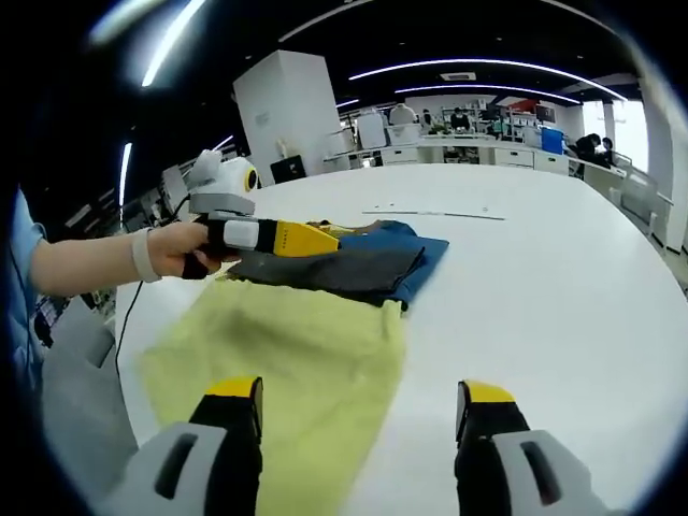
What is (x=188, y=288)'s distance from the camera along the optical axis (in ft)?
1.24

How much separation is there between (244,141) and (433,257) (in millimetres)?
3570

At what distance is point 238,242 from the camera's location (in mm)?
167

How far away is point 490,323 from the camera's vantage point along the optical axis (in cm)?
17.8

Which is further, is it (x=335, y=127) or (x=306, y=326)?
(x=335, y=127)

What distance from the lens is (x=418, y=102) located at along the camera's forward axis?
4493 mm

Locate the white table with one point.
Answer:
(559, 290)

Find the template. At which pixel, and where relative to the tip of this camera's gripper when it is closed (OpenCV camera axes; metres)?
[285, 355], offset (-0.077, 0.020, 0.069)

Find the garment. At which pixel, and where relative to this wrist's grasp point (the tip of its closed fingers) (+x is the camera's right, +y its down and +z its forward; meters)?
(355,263), offset (-0.012, -0.069, 0.156)

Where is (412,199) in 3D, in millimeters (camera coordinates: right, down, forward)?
(130, -175, 494)

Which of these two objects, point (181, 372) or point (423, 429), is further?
point (181, 372)

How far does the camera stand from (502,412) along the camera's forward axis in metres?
0.06

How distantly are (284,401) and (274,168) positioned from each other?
9.131ft

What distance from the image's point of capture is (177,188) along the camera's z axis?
4.10m

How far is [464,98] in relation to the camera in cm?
394.7

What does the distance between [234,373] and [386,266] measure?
0.659 feet

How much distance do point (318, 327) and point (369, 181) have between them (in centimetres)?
65.7

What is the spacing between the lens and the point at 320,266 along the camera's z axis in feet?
0.99

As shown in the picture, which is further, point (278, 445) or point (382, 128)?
point (382, 128)

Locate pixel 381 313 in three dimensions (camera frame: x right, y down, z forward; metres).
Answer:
(0.024, 0.037, 0.216)
